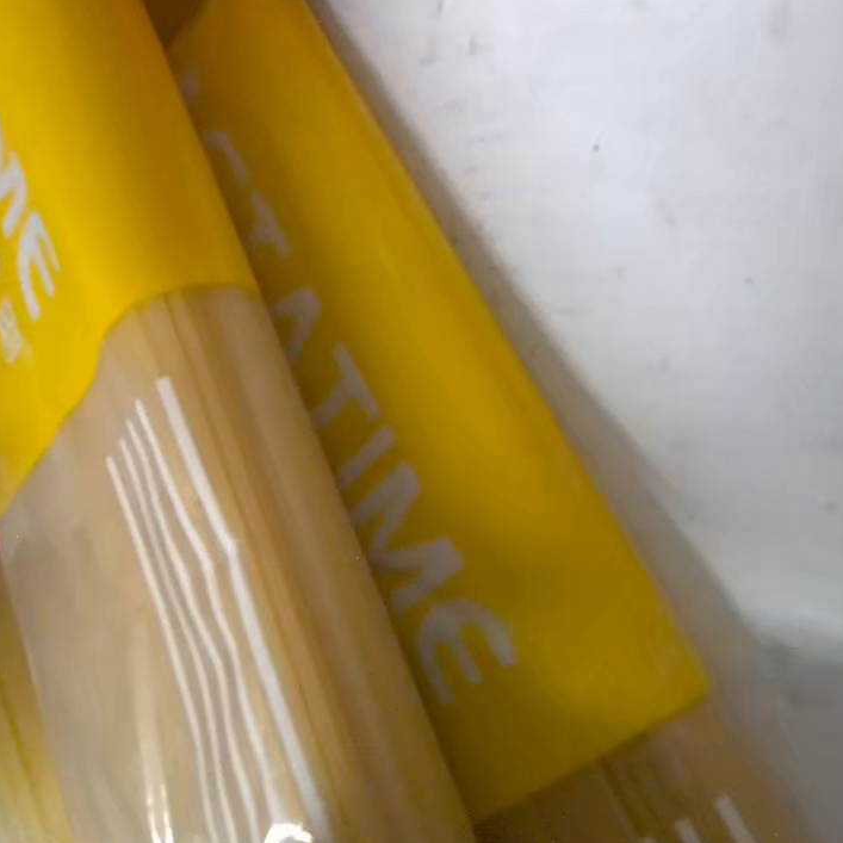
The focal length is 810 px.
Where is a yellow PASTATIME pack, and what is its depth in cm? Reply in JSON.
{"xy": [555, 665], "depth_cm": 10.8}
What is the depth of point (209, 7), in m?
0.14
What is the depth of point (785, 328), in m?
0.10
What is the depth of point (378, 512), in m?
0.12
